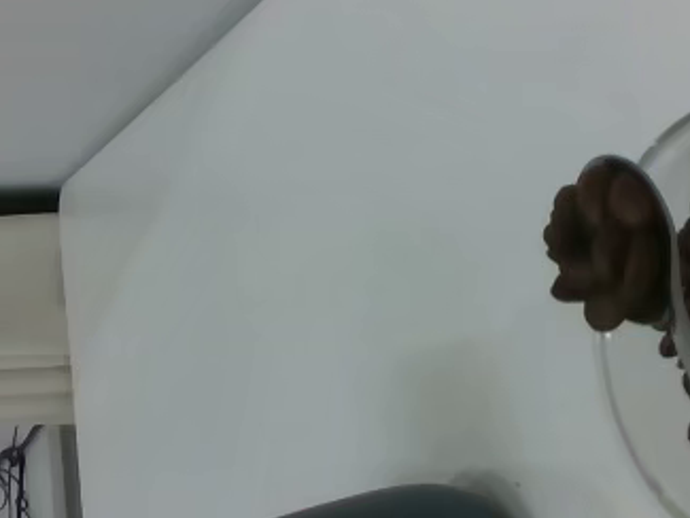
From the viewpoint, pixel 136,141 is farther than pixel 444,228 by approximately 14 inches.
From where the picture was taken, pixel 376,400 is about 21 inches away.
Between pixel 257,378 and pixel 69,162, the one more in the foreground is pixel 257,378.
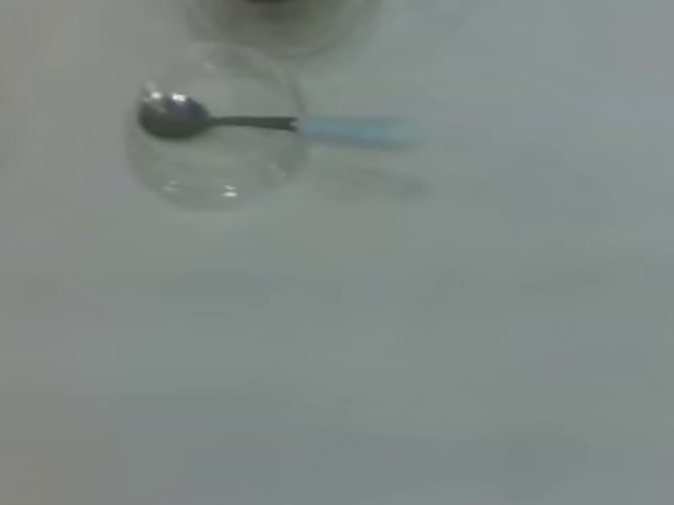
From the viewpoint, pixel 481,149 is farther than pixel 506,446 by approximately 3 inches.
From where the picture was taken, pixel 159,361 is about 20 inches away.
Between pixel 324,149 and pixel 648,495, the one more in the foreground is pixel 648,495.
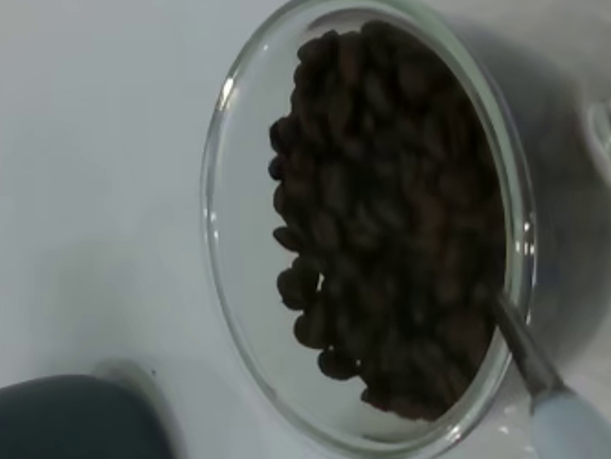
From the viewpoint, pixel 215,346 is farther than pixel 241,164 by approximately 5 inches.
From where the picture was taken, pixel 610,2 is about 10 inches away.
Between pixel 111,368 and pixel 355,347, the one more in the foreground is pixel 355,347.
